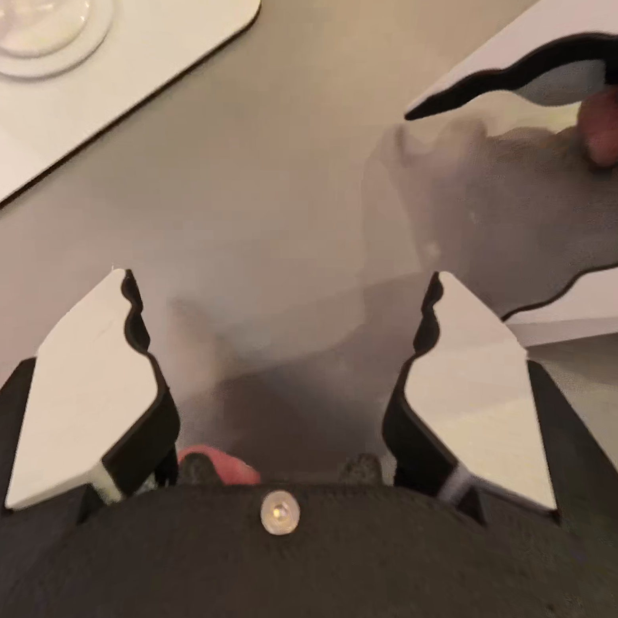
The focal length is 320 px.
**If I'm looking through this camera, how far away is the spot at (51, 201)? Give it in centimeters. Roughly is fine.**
16 centimetres

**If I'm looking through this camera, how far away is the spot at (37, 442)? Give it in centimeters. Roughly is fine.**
6 centimetres

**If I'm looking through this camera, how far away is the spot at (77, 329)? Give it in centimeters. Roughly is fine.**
8 centimetres

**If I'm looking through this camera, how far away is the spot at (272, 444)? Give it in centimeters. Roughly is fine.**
14 centimetres

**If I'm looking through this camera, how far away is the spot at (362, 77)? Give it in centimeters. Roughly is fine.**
18 centimetres

